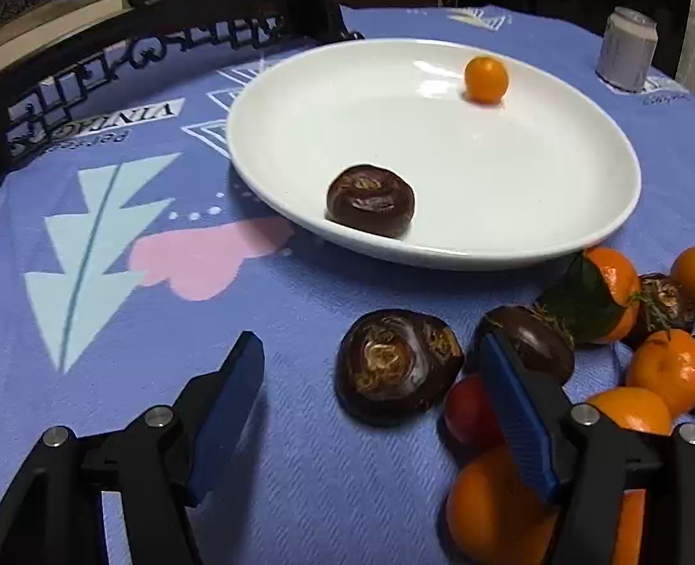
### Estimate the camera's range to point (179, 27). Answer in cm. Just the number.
27.5

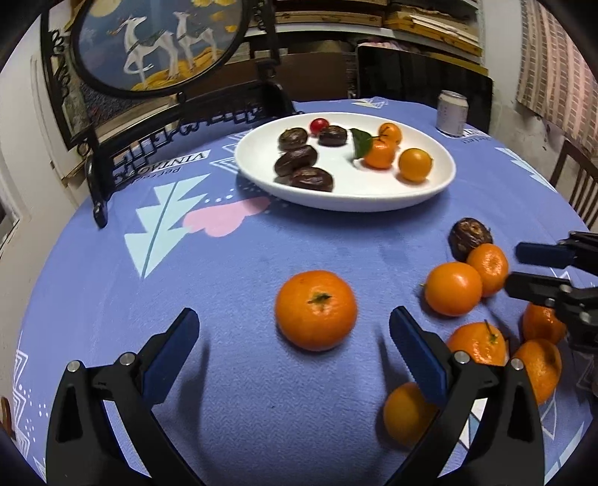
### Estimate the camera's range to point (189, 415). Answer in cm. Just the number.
9.5

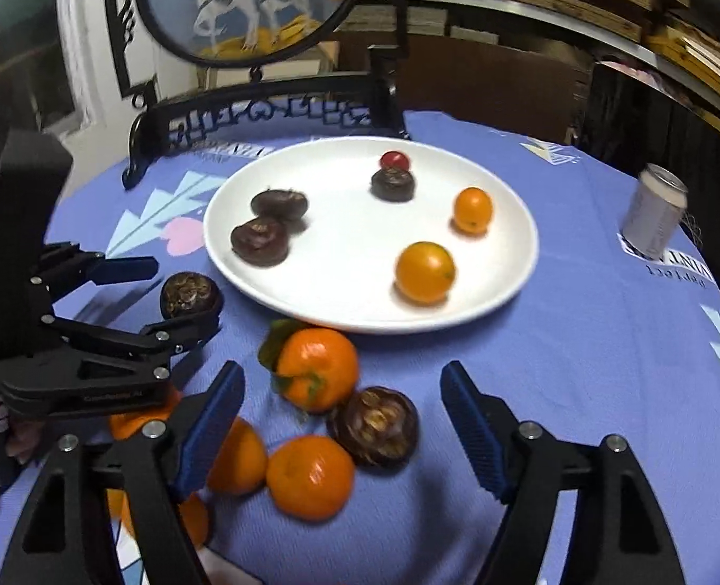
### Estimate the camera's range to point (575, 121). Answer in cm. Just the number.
76.0

